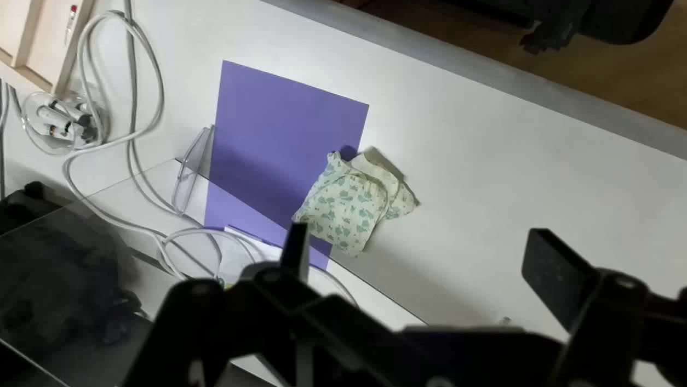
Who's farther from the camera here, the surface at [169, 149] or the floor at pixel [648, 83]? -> The floor at pixel [648, 83].
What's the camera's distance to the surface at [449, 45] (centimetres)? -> Approx. 58.9 cm.
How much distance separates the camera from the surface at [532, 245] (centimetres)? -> Approx. 15.6 cm.
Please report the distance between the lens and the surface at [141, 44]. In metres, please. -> Approx. 0.699 m.
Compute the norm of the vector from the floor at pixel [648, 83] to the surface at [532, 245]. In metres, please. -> Approx. 1.439 m.
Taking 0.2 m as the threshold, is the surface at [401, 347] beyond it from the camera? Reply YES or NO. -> NO.
